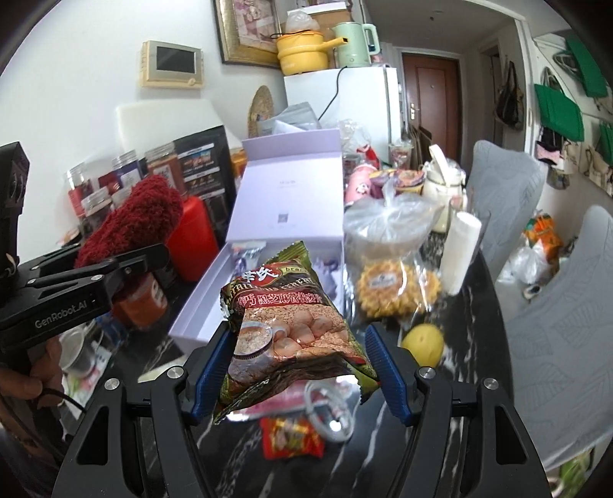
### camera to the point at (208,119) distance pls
602 mm.

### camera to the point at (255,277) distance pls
114 mm.

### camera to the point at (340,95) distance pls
820 mm.

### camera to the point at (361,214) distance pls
376 mm.

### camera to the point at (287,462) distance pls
180 mm.

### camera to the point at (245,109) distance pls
777 mm.

